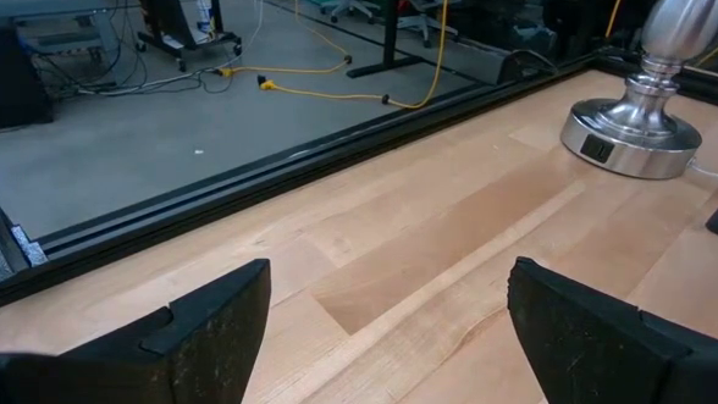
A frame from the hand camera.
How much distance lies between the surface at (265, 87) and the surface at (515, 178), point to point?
2.35m
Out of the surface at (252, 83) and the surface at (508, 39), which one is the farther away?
The surface at (508, 39)
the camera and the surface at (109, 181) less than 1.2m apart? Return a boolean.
False
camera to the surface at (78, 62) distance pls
2.59m
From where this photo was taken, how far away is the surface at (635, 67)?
0.64m
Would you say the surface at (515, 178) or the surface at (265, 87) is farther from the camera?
The surface at (265, 87)
